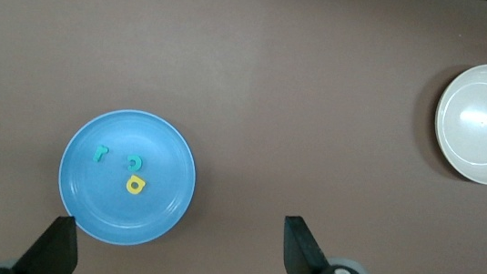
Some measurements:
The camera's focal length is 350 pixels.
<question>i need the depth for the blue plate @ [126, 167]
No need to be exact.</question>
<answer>Maybe 21 in.</answer>
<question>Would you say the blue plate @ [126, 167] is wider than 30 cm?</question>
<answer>No</answer>
